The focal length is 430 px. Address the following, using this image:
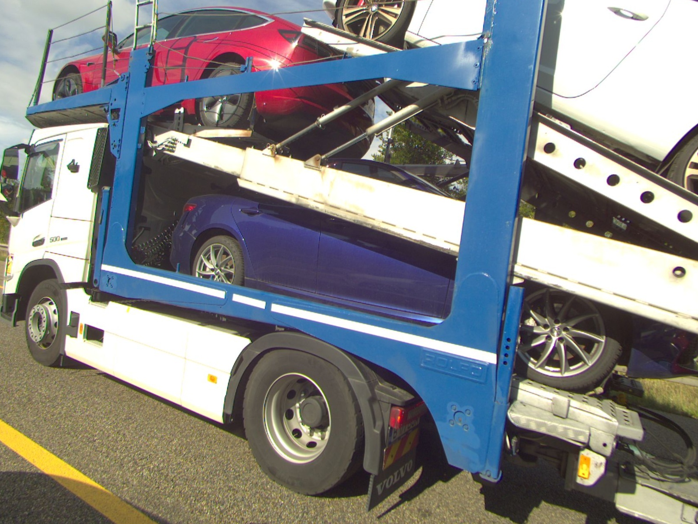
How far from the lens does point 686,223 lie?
2103mm

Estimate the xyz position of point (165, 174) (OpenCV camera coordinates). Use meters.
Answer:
(-2.13, -0.97, 5.00)

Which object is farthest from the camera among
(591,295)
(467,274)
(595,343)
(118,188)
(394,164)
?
(118,188)

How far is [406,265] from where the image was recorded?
9.69ft

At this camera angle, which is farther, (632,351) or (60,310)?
(60,310)

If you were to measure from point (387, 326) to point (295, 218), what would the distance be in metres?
1.27

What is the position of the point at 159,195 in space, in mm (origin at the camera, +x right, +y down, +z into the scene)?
(-2184, -736, 4951)

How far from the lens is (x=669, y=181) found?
2156 mm

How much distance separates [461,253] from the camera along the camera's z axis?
2.54m

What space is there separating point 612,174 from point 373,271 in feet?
5.13

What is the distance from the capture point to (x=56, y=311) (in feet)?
15.7

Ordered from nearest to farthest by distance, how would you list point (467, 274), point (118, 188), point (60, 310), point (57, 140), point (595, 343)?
1. point (595, 343)
2. point (467, 274)
3. point (118, 188)
4. point (60, 310)
5. point (57, 140)

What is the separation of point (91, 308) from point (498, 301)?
3.98 metres

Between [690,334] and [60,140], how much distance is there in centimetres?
612

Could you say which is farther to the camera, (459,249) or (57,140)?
(57,140)

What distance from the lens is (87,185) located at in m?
4.62

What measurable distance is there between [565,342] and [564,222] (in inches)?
25.8

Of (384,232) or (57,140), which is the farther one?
(57,140)

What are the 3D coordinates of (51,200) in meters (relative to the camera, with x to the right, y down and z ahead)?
(-3.77, -0.74, 5.41)

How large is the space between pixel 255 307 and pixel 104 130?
2816 millimetres

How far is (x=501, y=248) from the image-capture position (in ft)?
7.67

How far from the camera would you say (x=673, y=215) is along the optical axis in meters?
2.14

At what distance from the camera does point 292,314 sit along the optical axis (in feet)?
9.74
